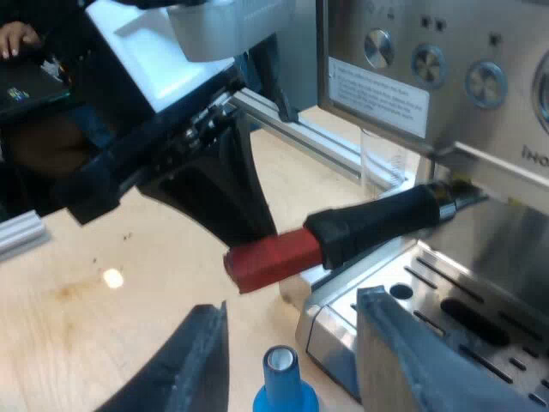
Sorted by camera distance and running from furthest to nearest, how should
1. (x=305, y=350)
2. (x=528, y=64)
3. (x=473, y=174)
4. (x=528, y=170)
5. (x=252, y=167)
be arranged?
1. (x=305, y=350)
2. (x=252, y=167)
3. (x=473, y=174)
4. (x=528, y=170)
5. (x=528, y=64)

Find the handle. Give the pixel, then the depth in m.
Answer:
[369, 228], 0.282 m

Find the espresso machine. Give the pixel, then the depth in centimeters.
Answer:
[506,129], 22.9 centimeters

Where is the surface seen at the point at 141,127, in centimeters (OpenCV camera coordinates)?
(-6.2, -3.9, 23.4)

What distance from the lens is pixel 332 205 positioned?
2.019 feet

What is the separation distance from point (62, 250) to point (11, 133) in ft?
2.716

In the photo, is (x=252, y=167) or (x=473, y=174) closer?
(x=473, y=174)

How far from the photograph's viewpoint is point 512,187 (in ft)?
0.786

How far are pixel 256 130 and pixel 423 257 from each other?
1.286 feet

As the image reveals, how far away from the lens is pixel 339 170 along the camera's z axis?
663 millimetres

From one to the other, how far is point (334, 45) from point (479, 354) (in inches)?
9.29

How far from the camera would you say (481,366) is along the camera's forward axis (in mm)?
365

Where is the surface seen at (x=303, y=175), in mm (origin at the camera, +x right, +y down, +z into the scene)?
(27, -51, 670)

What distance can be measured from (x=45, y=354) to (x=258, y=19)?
38.2 cm

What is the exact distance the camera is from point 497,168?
241 mm

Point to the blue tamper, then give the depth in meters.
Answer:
[283, 382], 0.362 meters

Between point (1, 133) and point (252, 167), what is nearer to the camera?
point (252, 167)

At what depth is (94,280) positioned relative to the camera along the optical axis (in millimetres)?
540

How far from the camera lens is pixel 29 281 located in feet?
1.782

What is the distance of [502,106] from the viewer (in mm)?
225
